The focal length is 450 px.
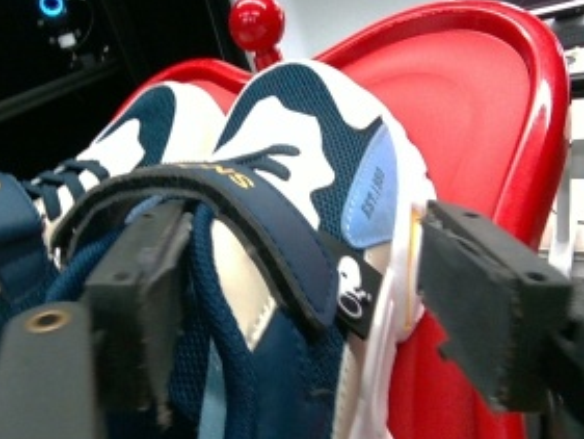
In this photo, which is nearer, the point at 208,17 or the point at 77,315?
the point at 77,315

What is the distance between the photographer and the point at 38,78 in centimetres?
112.7

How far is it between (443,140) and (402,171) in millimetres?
50

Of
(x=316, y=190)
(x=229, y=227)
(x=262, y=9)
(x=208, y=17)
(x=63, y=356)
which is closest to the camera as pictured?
(x=63, y=356)

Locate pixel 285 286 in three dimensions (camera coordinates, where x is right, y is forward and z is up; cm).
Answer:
(-0.2, 10.4, -1.5)

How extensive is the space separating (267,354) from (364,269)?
0.143ft

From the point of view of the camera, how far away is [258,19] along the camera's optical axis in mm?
235

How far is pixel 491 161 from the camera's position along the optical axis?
17.5 cm

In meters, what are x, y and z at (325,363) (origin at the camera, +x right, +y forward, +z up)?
(0.008, 0.109, -0.034)

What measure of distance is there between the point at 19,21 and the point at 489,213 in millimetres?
1283

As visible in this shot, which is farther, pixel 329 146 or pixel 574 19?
pixel 574 19

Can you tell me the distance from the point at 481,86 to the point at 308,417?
0.16 meters

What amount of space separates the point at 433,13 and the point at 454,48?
22 millimetres

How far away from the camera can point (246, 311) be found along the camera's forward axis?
4.02 inches

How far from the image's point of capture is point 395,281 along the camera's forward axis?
14.3 centimetres

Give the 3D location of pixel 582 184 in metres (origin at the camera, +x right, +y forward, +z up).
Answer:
(1.187, 1.909, 0.146)

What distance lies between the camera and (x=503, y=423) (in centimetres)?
12.3

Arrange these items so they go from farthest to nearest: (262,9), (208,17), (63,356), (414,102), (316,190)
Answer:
(208,17) > (262,9) > (414,102) > (316,190) > (63,356)

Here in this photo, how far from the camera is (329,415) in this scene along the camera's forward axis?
108 millimetres

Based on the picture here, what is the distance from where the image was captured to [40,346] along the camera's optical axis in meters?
0.06

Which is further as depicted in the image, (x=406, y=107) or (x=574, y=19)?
(x=574, y=19)

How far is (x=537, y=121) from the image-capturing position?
168mm

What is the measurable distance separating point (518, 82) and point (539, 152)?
0.04 metres
